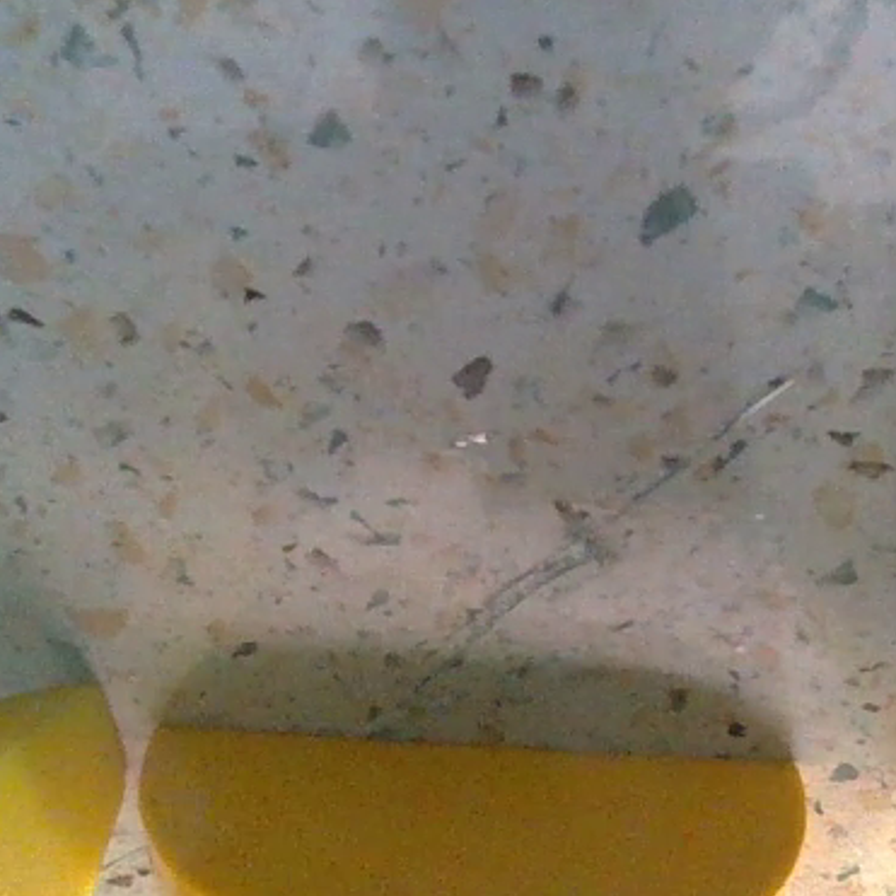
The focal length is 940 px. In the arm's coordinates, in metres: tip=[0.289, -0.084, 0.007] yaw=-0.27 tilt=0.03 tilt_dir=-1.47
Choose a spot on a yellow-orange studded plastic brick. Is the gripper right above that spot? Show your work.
Yellow-orange studded plastic brick: at (324, 860)
Where the gripper would land: (517, 747)
Offset right in the image ≈ -0.017 m
Offset up in the image ≈ 0.002 m
Image right, in the arm's axes = (cos(yaw), sin(yaw)) = (cos(-0.27), sin(-0.27)) = (0.964, -0.267)
Image up, in the arm's axes = (-sin(yaw), cos(yaw)) = (0.267, 0.964)
Move = offset right · image right + offset up · image up = -0.017 · (0.964, -0.267) + 0.002 · (0.267, 0.964) = (-0.016, 0.006) m
New position = tip + move = (0.289, -0.084) + (-0.016, 0.006) = (0.273, -0.078) m
Distance to move = √((-0.016)² + 0.006²) = 0.017 m
Lined up (within 0.02 m)? 0.017 < 0.02, so yes
